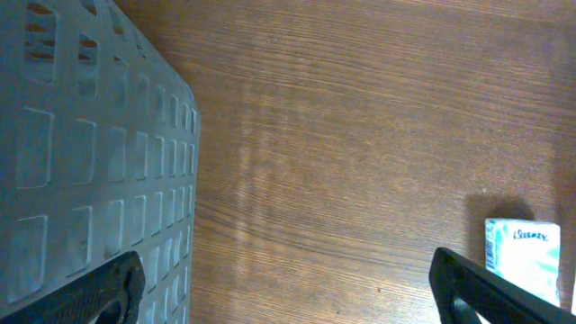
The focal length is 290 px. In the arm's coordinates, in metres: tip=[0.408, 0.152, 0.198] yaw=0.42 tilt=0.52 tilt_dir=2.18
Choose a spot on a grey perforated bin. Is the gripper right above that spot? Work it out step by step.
Grey perforated bin: pixel (101, 118)
Spot straight below the gripper: (309, 205)
Error right in the image ≈ -0.089 m
Error up in the image ≈ 0.055 m
Image right, in the arm's axes = (cos(yaw), sin(yaw)) = (cos(0.42), sin(0.42)) = (0.913, 0.408)
Image up, in the arm's axes = (-sin(yaw), cos(yaw)) = (-0.408, 0.913)
Move = error right × image right + error up × image up = -0.089 × (0.913, 0.408) + 0.055 × (-0.408, 0.913) = (-0.104, 0.014) m
New position = tip + move = (0.408, 0.152) + (-0.104, 0.014) = (0.304, 0.166) m
Length of the move = √((-0.104)² + 0.014²) = 0.105 m
Lined up (within 0.02 m)? 0.105 ≥ 0.02, so no
